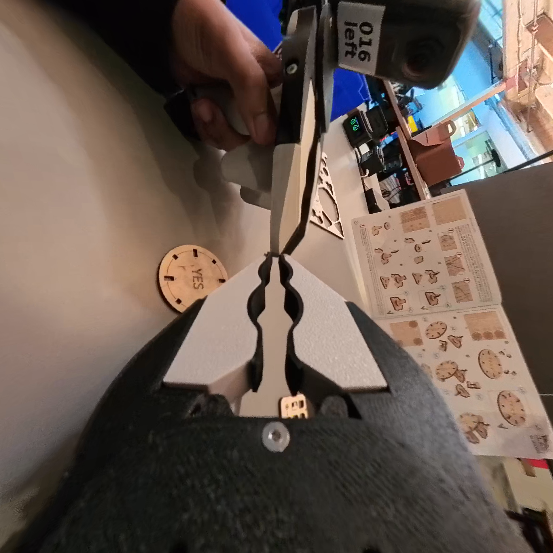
The photo places the spot at pixel (531, 285) at a depth of 13.0 in.
In this image, the depth of the spot at pixel (253, 222) is roughly 9.2 in.
The spot at pixel (533, 468) and the spot at pixel (99, 175) differ in depth, and the closer of them is the spot at pixel (99, 175).
The spot at pixel (338, 162) lies at roughly 19.9 in from the camera.
As for the spot at pixel (552, 519) and the spot at pixel (113, 537), the farther away is the spot at pixel (552, 519).
